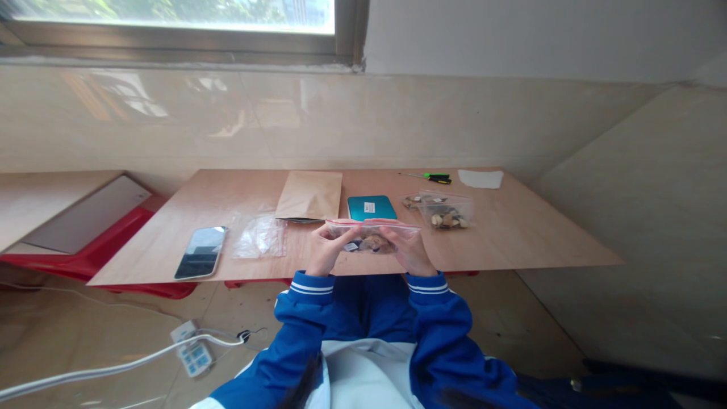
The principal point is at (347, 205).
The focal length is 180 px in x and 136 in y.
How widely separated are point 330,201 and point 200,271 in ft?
1.199

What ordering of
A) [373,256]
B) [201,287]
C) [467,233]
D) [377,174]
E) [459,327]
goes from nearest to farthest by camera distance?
[459,327]
[373,256]
[467,233]
[377,174]
[201,287]

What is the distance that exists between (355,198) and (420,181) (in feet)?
0.943

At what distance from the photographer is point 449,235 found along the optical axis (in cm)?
49.7

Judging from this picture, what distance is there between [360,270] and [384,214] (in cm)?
20.6

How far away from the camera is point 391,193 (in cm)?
61.6

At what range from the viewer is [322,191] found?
54.0cm

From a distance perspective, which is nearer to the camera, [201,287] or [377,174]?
[377,174]

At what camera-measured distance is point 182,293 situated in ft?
2.842

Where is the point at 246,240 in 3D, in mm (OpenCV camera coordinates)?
(-250, 115, 449)

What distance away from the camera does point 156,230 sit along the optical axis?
1.552 feet

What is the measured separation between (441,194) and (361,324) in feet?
1.665

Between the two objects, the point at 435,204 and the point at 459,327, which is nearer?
the point at 459,327

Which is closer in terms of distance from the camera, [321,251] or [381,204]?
[321,251]

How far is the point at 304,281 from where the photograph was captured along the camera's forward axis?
0.900 ft

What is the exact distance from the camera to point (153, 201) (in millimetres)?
763

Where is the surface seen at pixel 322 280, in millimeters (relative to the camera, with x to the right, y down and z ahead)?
(-37, 152, 276)

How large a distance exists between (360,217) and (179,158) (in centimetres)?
76.0

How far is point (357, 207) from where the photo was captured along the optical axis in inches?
21.02

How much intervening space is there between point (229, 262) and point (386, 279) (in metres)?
0.382

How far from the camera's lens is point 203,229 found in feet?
1.568

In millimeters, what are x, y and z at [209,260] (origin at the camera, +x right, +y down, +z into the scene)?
(-314, 166, 415)

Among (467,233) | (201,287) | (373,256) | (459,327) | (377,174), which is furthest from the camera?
(201,287)
